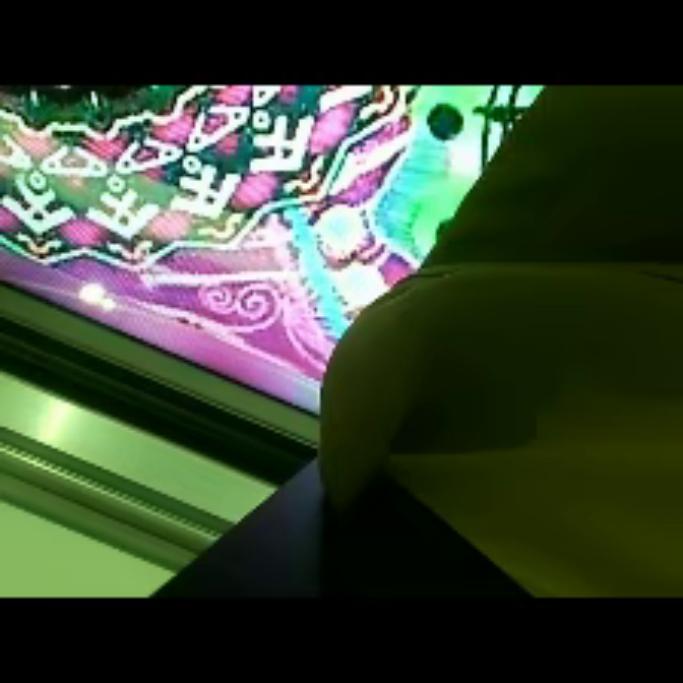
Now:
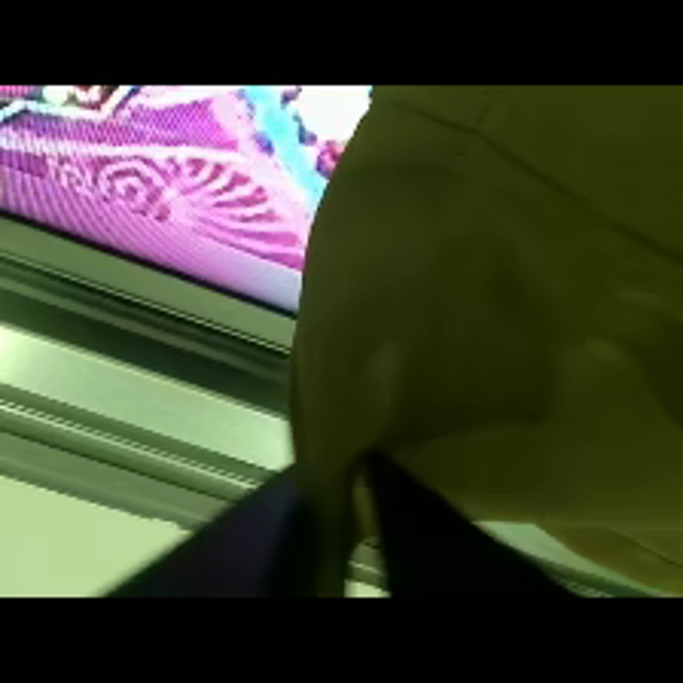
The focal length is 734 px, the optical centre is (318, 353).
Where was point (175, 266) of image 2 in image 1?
[230, 370]
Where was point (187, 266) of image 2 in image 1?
[239, 370]
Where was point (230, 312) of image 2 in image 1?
[267, 406]
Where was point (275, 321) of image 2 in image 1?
[300, 415]
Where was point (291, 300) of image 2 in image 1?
[313, 399]
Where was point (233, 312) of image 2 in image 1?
[269, 407]
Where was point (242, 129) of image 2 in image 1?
[291, 272]
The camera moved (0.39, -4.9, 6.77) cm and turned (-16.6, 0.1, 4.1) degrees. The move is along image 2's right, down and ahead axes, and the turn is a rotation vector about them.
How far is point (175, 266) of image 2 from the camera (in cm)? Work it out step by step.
Same point in image 1: (230, 370)
Lens distortion: small
Corrected for the turn = (230, 370) rotated by (16.6, -0.1, -4.1) degrees = (219, 159)
Disparity in y = 159 − 266 = -107 px
Pixels from centre = 159 − 353 = -194 px
Depth = (focal length × move down − pixels from centre × move ahead) ÷ disparity = (734 × (-4.9) − (-194) × 6.77) ÷ (-107) = (-3596.6 − (-1313.38)) ÷ (-107) = -2283.22 ÷ (-107) = 21.3 cm
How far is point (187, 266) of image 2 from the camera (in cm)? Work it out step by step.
Same point in image 1: (239, 370)
Lens distortion: small
Corrected for the turn = (239, 370) rotated by (16.6, -0.1, -4.1) degrees = (229, 159)
Disparity in y = 159 − 266 = -107 px
Pixels from centre = 159 − 353 = -194 px
Depth = (focal length × move down − pixels from centre × move ahead) ÷ disparity = (734 × (-4.9) − (-194) × 6.77) ÷ (-107) = (-3596.6 − (-1313.38)) ÷ (-107) = -2283.22 ÷ (-107) = 21.3 cm
